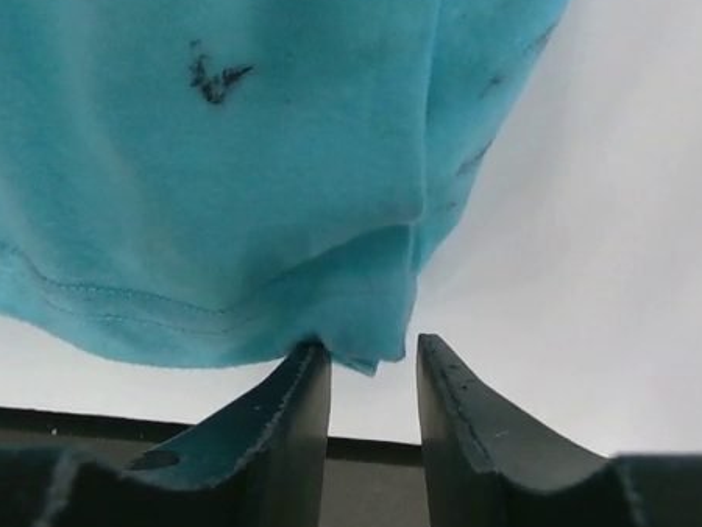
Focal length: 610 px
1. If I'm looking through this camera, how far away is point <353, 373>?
7.0 inches.
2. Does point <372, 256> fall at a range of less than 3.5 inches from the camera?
Nope.
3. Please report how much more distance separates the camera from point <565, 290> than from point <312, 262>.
0.9 inches.
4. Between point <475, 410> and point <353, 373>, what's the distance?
3.3 inches.
